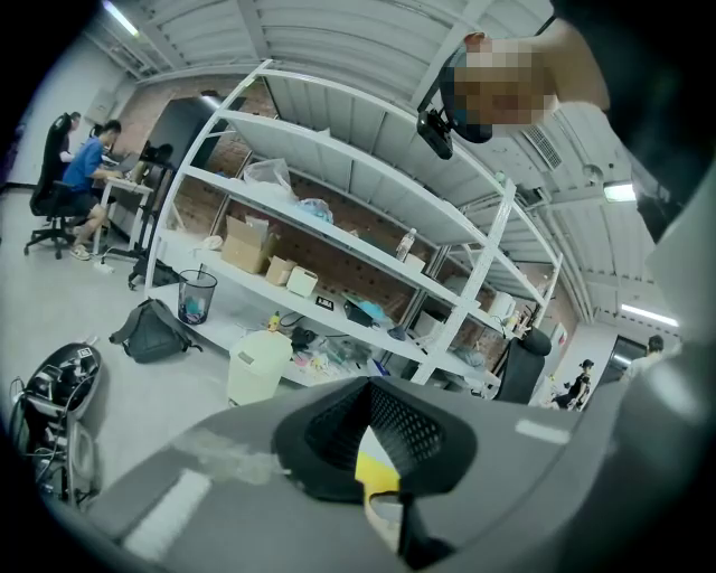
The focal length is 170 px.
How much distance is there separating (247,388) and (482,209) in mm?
1912

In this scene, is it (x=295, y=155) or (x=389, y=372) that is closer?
(x=295, y=155)

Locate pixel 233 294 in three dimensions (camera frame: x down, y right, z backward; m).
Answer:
(0.042, -1.086, -1.223)

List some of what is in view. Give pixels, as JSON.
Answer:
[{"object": "yellow cob", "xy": [376, 469]}]

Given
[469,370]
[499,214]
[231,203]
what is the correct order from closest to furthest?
[499,214], [469,370], [231,203]

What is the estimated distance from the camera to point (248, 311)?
1.154m

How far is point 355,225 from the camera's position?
4.426 feet

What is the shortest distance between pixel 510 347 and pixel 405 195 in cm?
115.6

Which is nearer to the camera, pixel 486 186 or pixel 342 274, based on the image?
pixel 486 186

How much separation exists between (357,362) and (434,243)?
1.192 meters

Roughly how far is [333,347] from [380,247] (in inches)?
31.05

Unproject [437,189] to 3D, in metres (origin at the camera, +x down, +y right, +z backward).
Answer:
(-0.857, 0.646, -1.247)

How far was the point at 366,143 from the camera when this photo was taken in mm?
1084

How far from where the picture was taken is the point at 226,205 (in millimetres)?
1123

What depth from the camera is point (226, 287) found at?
3.973 ft

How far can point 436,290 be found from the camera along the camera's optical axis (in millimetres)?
878

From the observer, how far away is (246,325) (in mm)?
1006

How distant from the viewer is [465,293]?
0.907 metres
